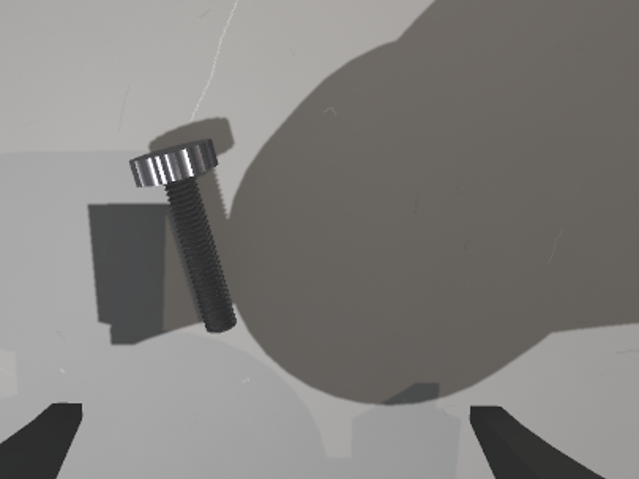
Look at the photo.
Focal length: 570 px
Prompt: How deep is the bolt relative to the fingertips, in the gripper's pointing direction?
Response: 10 millimeters ahead.

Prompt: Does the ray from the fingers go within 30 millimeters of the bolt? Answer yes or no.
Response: No

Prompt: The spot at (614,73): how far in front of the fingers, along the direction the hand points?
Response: About 24 millimeters.

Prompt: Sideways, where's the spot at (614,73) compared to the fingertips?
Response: For the spot at (614,73): 78 millimeters to the right.

